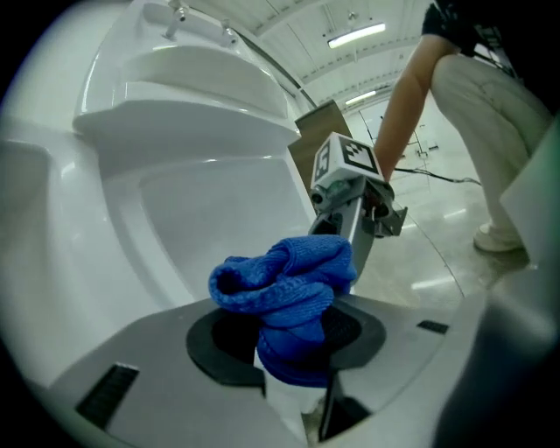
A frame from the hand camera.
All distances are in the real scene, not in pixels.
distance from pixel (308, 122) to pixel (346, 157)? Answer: around 87 cm
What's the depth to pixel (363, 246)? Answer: around 11 cm
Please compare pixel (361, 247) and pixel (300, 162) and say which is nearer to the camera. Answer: pixel (361, 247)
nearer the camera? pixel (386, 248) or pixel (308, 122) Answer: pixel (386, 248)
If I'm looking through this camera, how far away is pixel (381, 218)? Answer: around 14 cm
